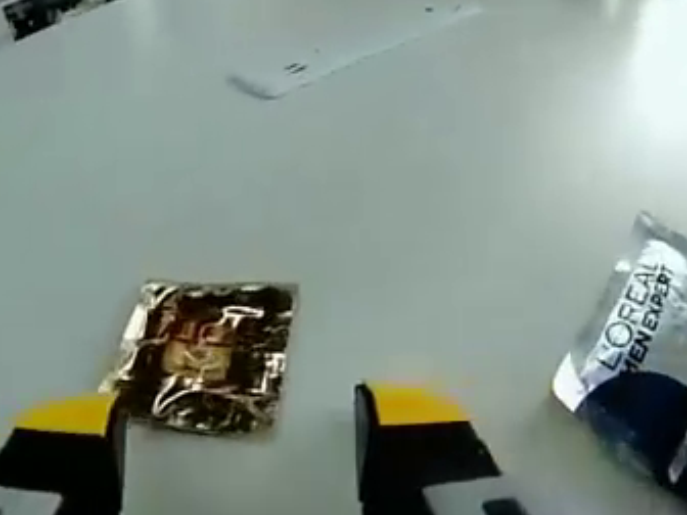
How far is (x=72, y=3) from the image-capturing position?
1.615 m

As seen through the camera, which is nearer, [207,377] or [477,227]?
[207,377]

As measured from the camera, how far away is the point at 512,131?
23.4 cm

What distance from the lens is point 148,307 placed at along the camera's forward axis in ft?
0.516

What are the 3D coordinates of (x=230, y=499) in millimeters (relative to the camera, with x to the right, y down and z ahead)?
(-29, 73, 111)

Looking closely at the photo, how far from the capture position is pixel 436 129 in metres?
0.237

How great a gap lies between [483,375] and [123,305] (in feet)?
0.459

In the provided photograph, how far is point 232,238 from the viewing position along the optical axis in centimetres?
18.5

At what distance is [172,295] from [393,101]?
7.18 inches

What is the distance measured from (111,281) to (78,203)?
0.232ft

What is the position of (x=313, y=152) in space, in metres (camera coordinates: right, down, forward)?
(-0.015, -0.056, 0.226)

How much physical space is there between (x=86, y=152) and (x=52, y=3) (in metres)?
2.238

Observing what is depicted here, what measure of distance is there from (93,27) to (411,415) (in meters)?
0.648

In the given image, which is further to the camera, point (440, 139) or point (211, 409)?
point (440, 139)

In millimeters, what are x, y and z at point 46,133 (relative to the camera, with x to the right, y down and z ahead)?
(-227, -92, 265)

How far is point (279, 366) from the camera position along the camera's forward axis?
0.143 metres

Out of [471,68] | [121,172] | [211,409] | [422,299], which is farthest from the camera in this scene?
[471,68]

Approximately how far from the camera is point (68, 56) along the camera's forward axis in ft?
1.295

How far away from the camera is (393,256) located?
0.575ft

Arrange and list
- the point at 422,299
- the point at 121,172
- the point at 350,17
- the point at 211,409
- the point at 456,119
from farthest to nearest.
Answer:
the point at 350,17 → the point at 456,119 → the point at 121,172 → the point at 422,299 → the point at 211,409

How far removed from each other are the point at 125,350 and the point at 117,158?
14.4 cm

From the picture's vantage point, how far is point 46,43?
46.1 cm

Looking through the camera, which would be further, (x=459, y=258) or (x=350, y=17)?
(x=350, y=17)
